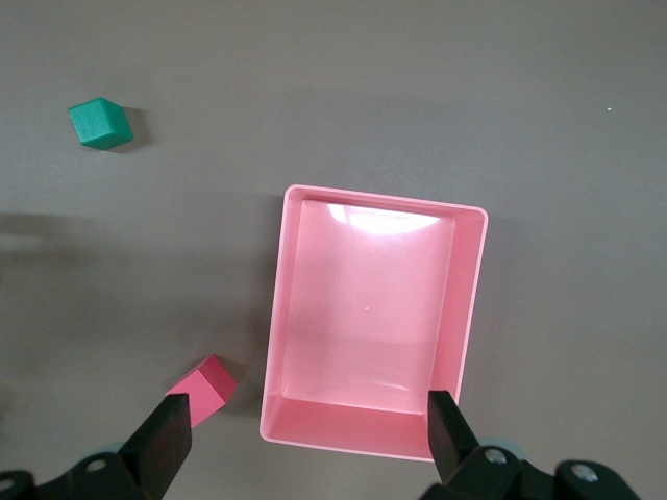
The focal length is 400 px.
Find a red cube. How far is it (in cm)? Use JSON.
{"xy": [205, 385], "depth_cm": 53.4}
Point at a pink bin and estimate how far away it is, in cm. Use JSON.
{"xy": [282, 311], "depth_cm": 53.7}
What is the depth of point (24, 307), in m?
0.59
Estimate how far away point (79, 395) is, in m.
0.60
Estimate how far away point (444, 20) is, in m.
0.54
